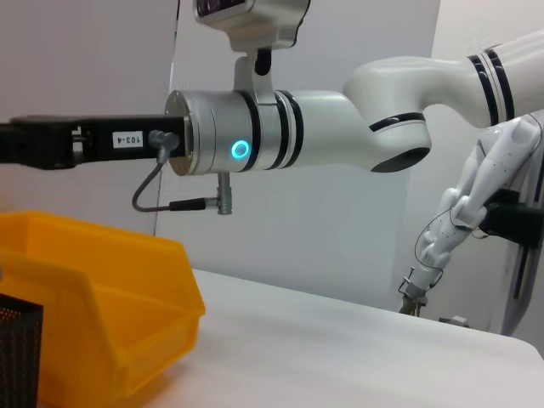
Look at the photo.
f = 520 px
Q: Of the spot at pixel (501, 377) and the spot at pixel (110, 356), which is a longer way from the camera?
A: spot at pixel (501, 377)
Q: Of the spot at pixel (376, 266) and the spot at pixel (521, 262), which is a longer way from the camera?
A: spot at pixel (521, 262)
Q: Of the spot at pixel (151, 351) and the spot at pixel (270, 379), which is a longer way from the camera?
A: spot at pixel (270, 379)
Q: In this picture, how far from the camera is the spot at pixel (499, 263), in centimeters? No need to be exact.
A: 241
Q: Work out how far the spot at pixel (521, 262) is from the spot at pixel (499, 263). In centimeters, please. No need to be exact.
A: 50
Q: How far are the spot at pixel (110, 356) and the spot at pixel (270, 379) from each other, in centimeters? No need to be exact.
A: 19
